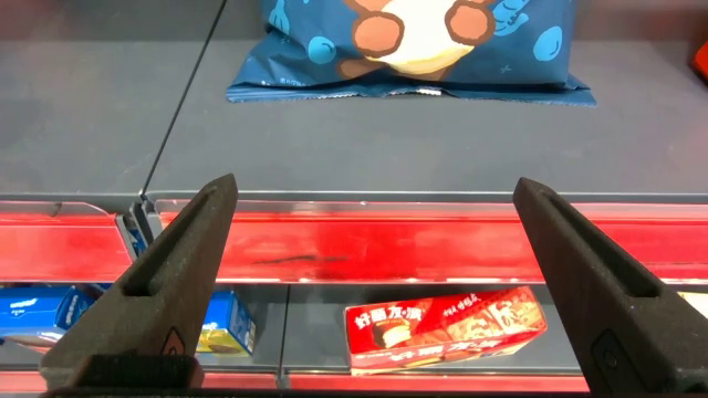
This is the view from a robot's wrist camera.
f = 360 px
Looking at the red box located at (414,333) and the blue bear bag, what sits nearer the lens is the blue bear bag.
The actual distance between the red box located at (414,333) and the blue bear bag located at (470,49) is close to 13.5 inches.
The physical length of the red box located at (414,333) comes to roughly 9.5 inches.
